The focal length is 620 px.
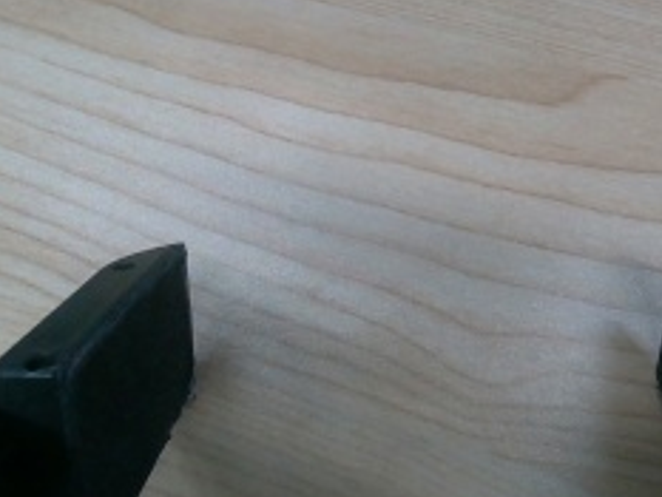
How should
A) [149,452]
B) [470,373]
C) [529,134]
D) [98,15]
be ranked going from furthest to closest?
[98,15], [529,134], [470,373], [149,452]

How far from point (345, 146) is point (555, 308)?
51 millimetres

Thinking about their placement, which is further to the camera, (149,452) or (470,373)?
(470,373)

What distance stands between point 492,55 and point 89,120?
8.7cm

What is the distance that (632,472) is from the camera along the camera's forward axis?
0.092 metres

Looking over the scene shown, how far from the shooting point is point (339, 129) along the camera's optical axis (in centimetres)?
12.7

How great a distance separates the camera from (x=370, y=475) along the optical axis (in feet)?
0.309

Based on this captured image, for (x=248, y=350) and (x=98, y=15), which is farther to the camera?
(x=98, y=15)

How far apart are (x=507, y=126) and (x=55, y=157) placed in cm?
9.2

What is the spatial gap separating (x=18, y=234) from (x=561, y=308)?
0.330 ft

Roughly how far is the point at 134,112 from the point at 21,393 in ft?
0.274

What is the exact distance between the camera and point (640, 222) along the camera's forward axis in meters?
0.112

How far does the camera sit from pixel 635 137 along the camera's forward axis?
0.122 metres

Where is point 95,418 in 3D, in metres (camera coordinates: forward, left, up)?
(0.065, 0.024, -0.018)

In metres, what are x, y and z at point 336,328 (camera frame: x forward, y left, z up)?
(0.106, -0.001, -0.014)

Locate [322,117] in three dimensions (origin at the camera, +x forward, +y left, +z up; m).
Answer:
(0.128, 0.002, 0.027)

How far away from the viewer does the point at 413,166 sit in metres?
0.121

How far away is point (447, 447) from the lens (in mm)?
96

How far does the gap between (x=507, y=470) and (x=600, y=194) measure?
56mm

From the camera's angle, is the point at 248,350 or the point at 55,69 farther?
the point at 55,69

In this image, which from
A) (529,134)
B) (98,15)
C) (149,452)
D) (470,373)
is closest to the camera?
(149,452)

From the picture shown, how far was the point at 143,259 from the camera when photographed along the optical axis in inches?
3.38

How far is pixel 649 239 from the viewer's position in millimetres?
111
